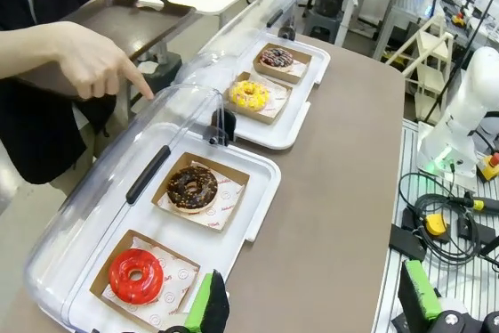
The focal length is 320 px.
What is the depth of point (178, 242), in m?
0.53
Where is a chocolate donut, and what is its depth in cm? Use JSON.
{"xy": [191, 186], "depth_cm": 57.4}
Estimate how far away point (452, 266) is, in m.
0.76
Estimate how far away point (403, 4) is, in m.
1.89
